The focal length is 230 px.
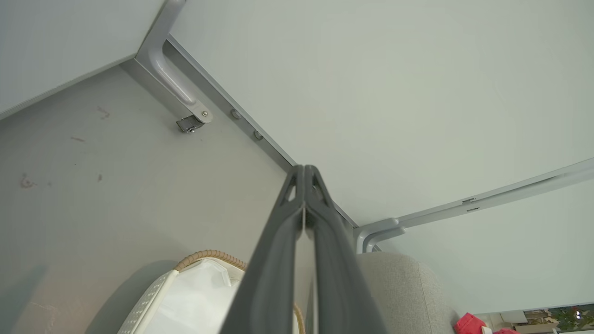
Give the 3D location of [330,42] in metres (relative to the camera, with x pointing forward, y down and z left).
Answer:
(0.507, -0.264, -0.075)

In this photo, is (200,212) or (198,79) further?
(198,79)

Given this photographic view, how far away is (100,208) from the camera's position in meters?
0.38

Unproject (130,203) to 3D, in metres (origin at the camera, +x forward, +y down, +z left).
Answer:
(0.423, 0.085, 0.319)

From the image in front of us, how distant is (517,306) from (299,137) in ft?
4.89

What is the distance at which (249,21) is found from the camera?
0.51 meters

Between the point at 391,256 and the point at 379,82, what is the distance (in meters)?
0.46

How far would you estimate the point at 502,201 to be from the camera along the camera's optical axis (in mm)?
712

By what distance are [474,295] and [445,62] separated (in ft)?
4.14

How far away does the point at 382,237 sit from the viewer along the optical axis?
92.6cm

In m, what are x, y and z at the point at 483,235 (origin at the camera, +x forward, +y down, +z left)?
(0.826, 0.286, -0.699)

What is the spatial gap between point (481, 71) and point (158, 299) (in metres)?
0.72

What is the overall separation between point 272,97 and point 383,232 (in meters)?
0.69

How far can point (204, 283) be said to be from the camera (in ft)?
1.26

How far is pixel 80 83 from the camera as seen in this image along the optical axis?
434 millimetres

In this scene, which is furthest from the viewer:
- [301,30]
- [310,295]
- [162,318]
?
[310,295]

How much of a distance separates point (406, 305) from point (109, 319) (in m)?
0.57

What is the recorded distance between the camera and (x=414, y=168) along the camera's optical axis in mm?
689

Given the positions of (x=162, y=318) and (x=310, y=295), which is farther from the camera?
(x=310, y=295)

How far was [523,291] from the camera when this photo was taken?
1.02 m

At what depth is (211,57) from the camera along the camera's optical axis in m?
0.58

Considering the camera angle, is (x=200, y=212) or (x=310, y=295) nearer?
(x=200, y=212)

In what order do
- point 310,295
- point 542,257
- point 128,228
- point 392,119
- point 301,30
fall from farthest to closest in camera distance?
1. point 542,257
2. point 310,295
3. point 392,119
4. point 301,30
5. point 128,228
